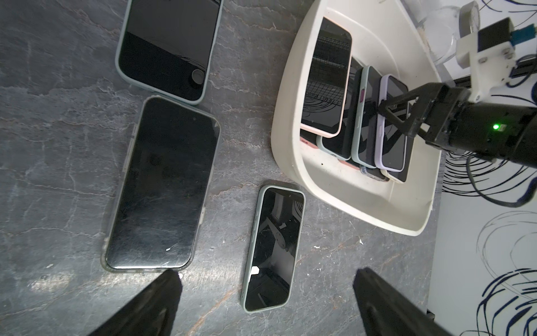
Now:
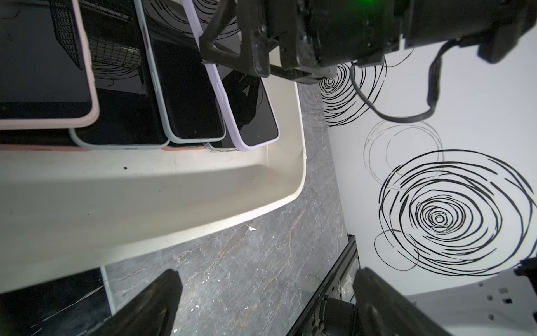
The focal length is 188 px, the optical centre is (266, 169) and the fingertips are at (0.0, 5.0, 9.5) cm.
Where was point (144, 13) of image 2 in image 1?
[367, 81]
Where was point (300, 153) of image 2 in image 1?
[427, 202]
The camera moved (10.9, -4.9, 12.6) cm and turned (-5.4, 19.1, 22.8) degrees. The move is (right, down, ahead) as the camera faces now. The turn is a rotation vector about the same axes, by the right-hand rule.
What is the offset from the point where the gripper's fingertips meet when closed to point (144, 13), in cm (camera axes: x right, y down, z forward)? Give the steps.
In image 1: (367, 81)
Lens distortion: small
Corrected for the turn = (367, 81) rotated by (5.4, -19.1, -22.8) degrees = (259, 47)
Shift in x = 259 − 144 = 115 px
Pixels from centre = 259 − 266 = -7 px
Depth = (focal length × move right − pixels from centre × move ahead) / shift = (188 × 10.9 − (-7) × 12.6) / 115 = (2049.2 − (-88.2)) / 115 = 2137.4 / 115 = 18.6 cm
Right of the camera ≈ -12.1 cm
Down from the camera ≈ -14.6 cm
From the fingertips = (right, down, depth) − fingertips = (-12.1, -14.6, 18.6) − (0.0, 5.0, 9.5) = (-12.1, -19.6, 9.1) cm
Between the fingers? no
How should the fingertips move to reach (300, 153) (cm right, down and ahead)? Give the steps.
In image 1: (427, 202)
Lens distortion: small
Corrected for the turn = (427, 202) rotated by (5.4, -19.1, -22.8) degrees = (338, 138)
Shift in x = 338 − 300 = 38 px
Pixels from centre = 338 − 266 = 72 px
Depth = (focal length × move right − pixels from centre × move ahead) / shift = (188 × 10.9 − 72 × 12.6) / 38 = (2049.2 − 907.2) / 38 = 1142 / 38 = 30.1 cm
Right of the camera = (x − centre x) × depth / focal length = (300 − 266) × 30.1 / 188 = 5.4 cm
Down from the camera = (y − centre y) × depth / focal length = (153 − 169) × 30.1 / 188 = -2.6 cm
From the fingertips = (right, down, depth) − fingertips = (5.4, -2.6, 30.1) − (0.0, 5.0, 9.5) = (5.4, -7.6, 20.6) cm
Between the fingers? no
